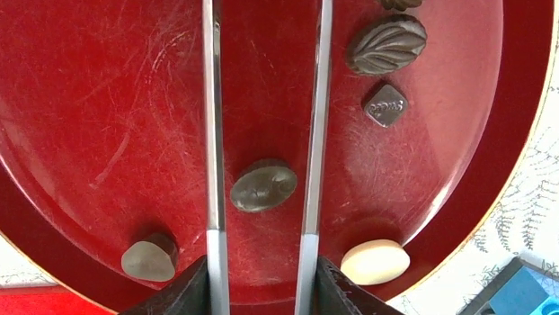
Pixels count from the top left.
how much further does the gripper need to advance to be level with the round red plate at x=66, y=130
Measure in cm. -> 9.6 centimetres
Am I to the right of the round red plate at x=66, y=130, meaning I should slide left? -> yes
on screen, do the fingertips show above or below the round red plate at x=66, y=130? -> below
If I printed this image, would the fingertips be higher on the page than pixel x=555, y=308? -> yes
